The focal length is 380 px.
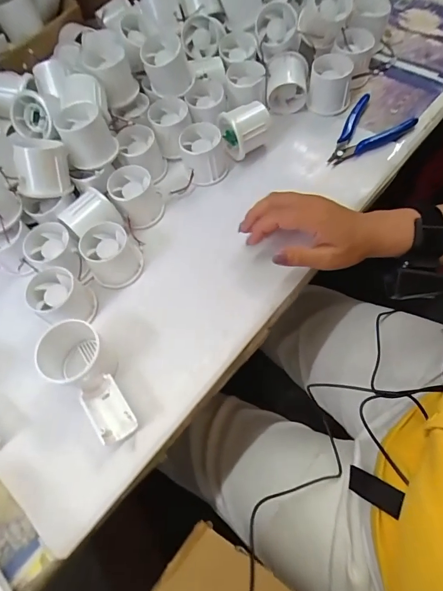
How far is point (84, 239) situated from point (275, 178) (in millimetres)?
245

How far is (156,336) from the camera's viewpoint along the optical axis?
40.7cm

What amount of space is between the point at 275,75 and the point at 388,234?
267 millimetres

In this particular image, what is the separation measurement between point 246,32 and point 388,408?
1.738 feet

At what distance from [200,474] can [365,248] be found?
1.241 ft

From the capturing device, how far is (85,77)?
44.8 cm

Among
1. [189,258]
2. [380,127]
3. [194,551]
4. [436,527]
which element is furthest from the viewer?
[380,127]

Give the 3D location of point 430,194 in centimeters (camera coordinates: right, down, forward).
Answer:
(47.1, -22.9, 86.1)

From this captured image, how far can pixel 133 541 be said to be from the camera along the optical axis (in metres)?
0.721

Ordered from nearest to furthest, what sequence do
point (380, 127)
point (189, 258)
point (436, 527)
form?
point (436, 527) → point (189, 258) → point (380, 127)

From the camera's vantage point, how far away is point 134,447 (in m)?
0.348

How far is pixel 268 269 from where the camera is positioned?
418mm

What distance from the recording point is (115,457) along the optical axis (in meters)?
0.343

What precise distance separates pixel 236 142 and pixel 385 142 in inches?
7.28

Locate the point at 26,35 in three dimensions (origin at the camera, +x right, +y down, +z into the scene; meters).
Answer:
(-0.301, -0.401, 0.588)

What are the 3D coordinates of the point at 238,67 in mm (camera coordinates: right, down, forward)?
(22, -300, 501)

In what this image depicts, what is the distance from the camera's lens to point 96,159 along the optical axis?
438 millimetres

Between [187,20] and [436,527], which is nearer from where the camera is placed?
[436,527]

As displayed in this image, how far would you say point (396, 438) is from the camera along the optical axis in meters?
0.387

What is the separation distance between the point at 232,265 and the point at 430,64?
1.370 ft

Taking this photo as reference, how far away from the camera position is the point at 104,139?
0.437 m

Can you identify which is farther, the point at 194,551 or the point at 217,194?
the point at 217,194

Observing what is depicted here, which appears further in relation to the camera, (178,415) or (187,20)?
(187,20)
